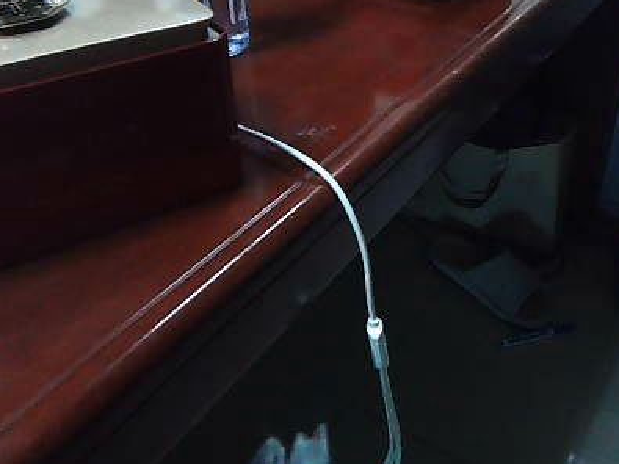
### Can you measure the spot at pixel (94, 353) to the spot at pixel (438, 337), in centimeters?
It comes to 107.6 cm.

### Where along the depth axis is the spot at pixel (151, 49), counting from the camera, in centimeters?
30.0 cm, roughly.

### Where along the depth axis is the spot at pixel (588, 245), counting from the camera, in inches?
It's about 57.7 in away.

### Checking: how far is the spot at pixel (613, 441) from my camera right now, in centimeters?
Looks like 110.7 cm.

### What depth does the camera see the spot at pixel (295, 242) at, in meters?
It's roughly 0.340 m from the lens.

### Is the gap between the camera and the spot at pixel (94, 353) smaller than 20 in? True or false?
true

